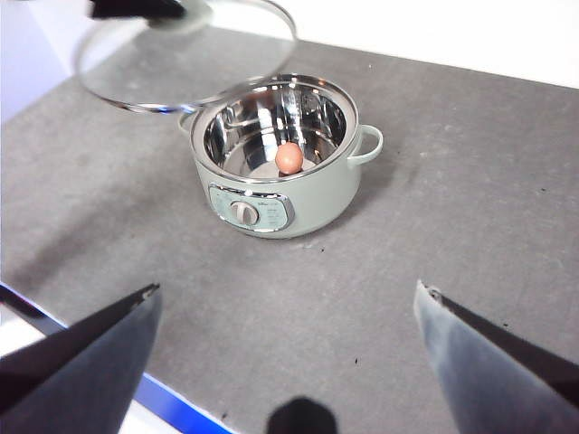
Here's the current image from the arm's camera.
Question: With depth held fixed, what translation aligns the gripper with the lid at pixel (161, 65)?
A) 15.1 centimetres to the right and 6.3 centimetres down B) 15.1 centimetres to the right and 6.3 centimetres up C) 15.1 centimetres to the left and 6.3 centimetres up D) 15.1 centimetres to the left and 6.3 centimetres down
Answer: C

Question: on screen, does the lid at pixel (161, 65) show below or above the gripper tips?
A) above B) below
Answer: A

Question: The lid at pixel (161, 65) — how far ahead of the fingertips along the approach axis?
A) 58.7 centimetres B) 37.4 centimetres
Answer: B

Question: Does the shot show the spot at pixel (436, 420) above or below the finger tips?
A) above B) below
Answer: B

